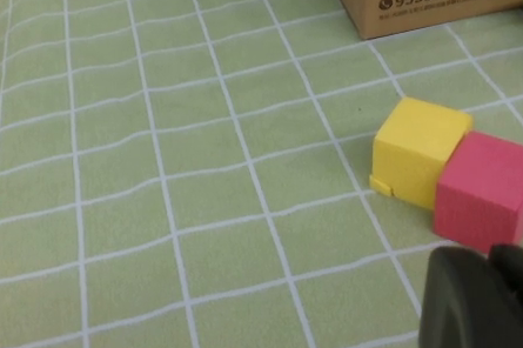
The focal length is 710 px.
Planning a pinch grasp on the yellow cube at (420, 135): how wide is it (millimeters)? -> Maybe 34 millimeters.
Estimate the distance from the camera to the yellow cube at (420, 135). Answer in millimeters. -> That's 338 millimeters.
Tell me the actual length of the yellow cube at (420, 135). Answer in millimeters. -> around 49 millimeters
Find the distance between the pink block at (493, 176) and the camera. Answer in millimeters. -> The camera is 311 millimeters from the pink block at (493, 176).
